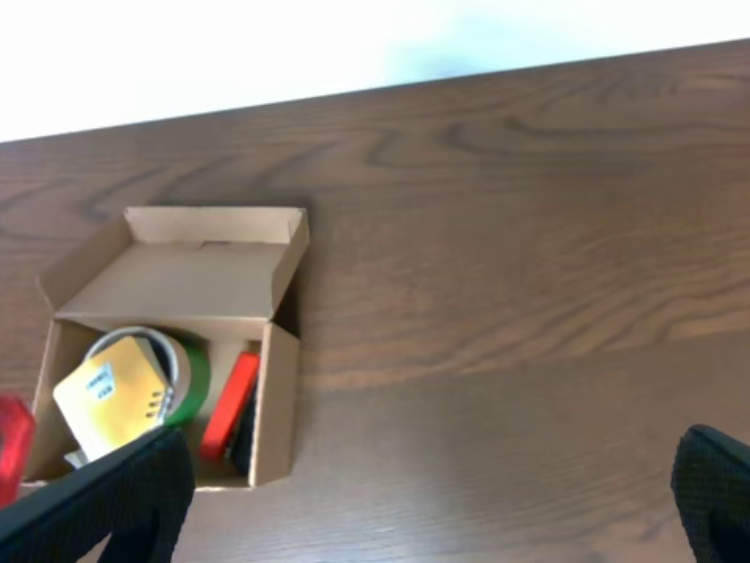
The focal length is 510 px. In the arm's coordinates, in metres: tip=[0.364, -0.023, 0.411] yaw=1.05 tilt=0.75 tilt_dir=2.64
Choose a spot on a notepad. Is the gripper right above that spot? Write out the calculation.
Notepad: at (113, 393)
Going straight down, the gripper lands at: (441, 451)
Gap right in the image ≈ -0.273 m
Gap up in the image ≈ 0.044 m
Image right, in the arm's axes = (cos(yaw), sin(yaw)) = (cos(1.05), sin(1.05)) = (0.498, 0.867)
Image up, in the arm's axes = (-sin(yaw), cos(yaw)) = (-0.867, 0.498)
Move = gap right × image right + gap up × image up = -0.273 × (0.498, 0.867) + 0.044 × (-0.867, 0.498) = (-0.174, -0.215) m
Goal = tip + move = (0.364, -0.023) + (-0.174, -0.215) = (0.190, -0.238) m
Length of the move = √((-0.174)² + (-0.215)²) = 0.277 m
Lined up (within 0.02 m)? 0.277 ≥ 0.02, so no
